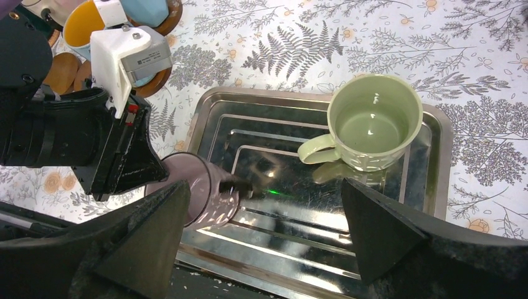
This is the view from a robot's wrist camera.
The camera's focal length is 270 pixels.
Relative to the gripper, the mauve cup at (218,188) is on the left.
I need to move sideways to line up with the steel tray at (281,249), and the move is 1.9 centimeters right.
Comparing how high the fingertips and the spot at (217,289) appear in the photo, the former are higher.
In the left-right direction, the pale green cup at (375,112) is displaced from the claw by 13.7 centimeters right.
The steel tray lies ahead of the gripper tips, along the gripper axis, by 4.1 centimeters.
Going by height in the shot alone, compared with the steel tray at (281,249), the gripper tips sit higher.
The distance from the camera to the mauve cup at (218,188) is 30.3 centimeters.
